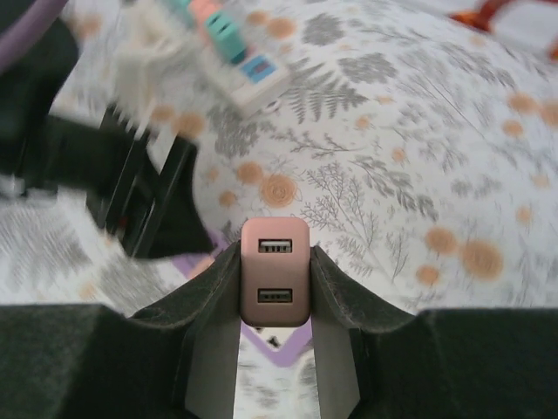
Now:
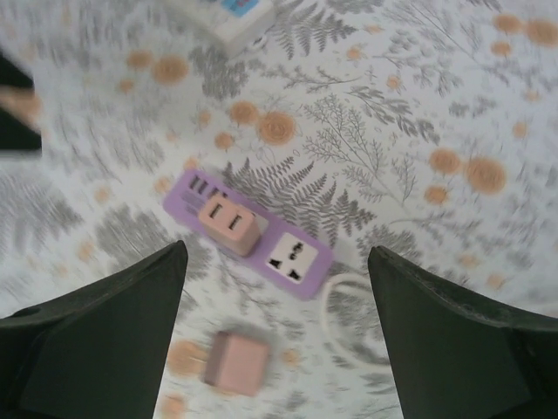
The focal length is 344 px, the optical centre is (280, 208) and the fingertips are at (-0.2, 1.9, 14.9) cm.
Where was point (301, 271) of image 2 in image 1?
[280, 339]
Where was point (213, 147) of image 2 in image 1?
[216, 203]
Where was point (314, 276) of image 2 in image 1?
[292, 347]
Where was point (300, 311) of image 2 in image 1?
[277, 378]
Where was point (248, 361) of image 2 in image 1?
out of view
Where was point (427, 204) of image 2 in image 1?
[417, 284]
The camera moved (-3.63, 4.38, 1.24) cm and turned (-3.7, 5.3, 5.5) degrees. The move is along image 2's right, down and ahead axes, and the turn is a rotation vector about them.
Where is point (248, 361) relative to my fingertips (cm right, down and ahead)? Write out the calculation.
Match in image 1: out of view, so can't triangulate
Depth ≈ 26.9 cm
Right of the camera ≈ -2.6 cm
Down from the camera ≈ 12.1 cm
From the fingertips = (right, down, depth) − fingertips = (-2.6, 12.1, 26.9) − (-0.2, 1.9, 14.9) = (-2.4, 10.2, 12.0) cm
Between the fingers? no
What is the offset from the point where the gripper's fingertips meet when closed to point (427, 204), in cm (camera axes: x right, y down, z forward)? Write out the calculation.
Match in image 1: (417, 284)
Lens distortion: small
Without the rotation = (417, 284) rotated by (3.7, -5.3, -5.5) degrees = (385, 248)
Shift in y = 248 − 204 = 44 px
Pixels from centre = 248 − 208 = 40 px
Depth = (focal length × move down − pixels from centre × move ahead) / shift = (344 × 4.38 − 40 × 1.24) / 44 = (1506.72 − 49.6) / 44 = 1457.12 / 44 = 33.1 cm
Right of the camera = (x − centre x) × depth / focal length = (427 − 280) × 33.1 / 344 = 14.1 cm
Down from the camera = (y − centre y) × depth / focal length = (204 − 208) × 33.1 / 344 = -0.4 cm
From the fingertips = (right, down, depth) − fingertips = (14.1, -0.4, 33.1) − (-0.2, 1.9, 14.9) = (14.3, -2.3, 18.2) cm
Between the fingers? no
